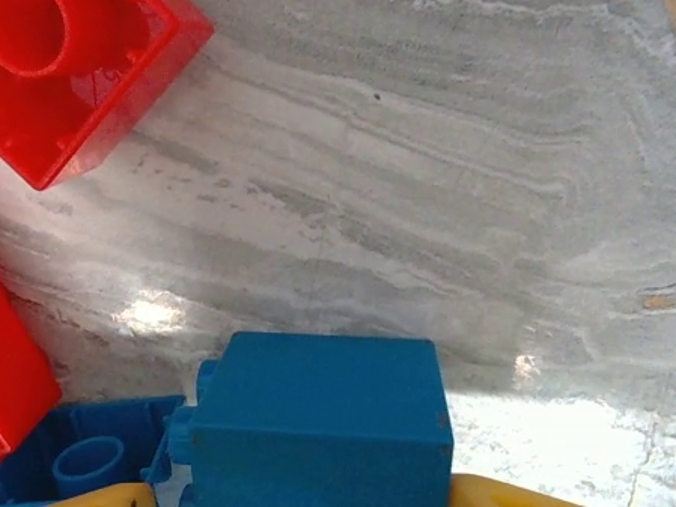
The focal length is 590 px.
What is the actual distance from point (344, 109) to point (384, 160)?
1.1 cm

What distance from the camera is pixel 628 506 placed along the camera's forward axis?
0.120 metres

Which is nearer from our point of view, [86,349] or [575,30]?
[575,30]

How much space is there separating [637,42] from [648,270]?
37 mm

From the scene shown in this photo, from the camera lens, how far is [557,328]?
10.9 centimetres

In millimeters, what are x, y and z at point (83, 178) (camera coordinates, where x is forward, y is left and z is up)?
(104, 46, 14)

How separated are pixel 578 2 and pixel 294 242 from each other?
0.058 meters

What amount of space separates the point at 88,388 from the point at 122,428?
14 mm

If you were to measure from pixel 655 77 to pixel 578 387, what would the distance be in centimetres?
5.5

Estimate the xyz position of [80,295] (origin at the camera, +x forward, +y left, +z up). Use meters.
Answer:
(0.112, 0.051, -0.008)

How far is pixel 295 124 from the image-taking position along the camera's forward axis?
3.93 inches

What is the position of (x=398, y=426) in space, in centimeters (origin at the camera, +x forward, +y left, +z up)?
(8.3, -0.8, -2.5)

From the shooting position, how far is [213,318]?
11.2cm

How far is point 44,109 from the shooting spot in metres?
0.083

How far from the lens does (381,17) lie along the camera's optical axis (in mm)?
94

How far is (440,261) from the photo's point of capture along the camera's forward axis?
10.6 cm

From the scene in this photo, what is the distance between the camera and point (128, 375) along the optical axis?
0.384ft

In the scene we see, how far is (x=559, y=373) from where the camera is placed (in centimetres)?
11.2

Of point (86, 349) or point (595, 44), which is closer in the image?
point (595, 44)

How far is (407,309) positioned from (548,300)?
0.082ft
